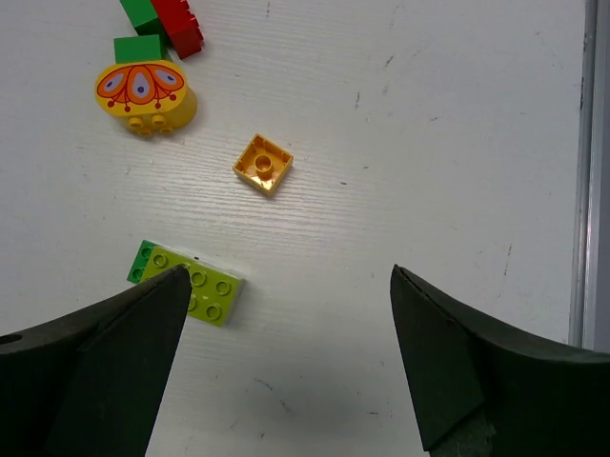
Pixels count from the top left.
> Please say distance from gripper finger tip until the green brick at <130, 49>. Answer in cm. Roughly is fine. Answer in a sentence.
The separation between the fingertips and the green brick at <130, 49> measures 22 centimetres.
